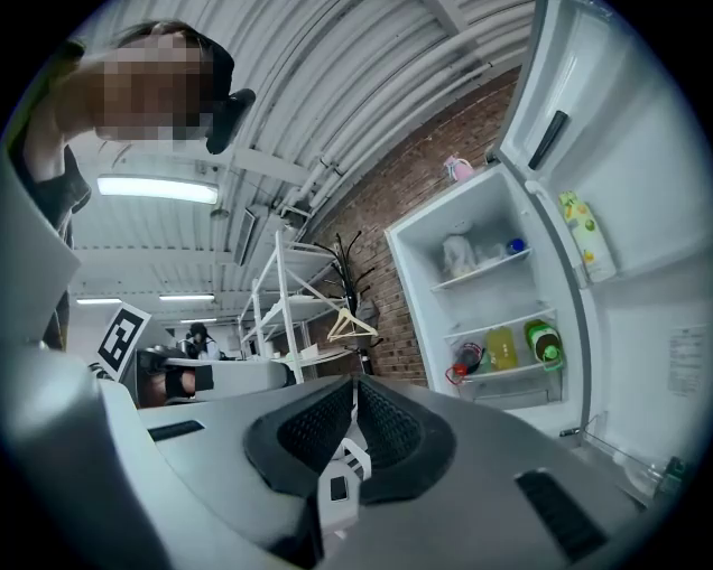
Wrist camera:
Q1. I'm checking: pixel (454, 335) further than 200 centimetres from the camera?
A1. no

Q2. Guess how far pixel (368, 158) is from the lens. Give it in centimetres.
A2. 139.9

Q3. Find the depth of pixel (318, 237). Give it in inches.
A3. 83.3

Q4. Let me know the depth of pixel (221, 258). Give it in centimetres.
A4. 262.5

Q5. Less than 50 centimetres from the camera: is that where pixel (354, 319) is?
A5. no

